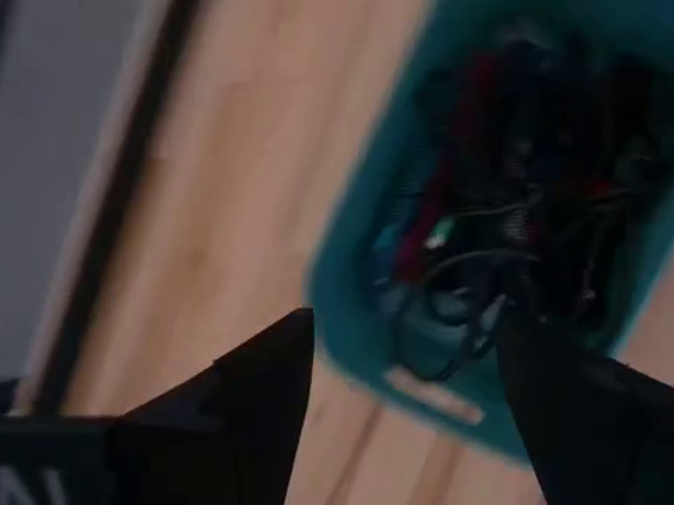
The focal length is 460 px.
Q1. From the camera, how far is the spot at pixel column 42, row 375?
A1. ~38.4 centimeters

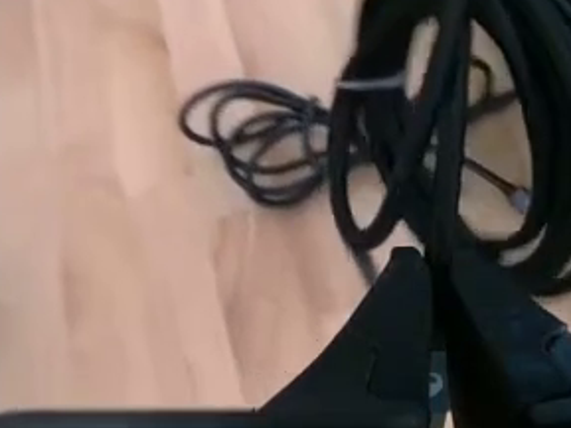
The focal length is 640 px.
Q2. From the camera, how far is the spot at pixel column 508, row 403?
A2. ~6.4 centimeters

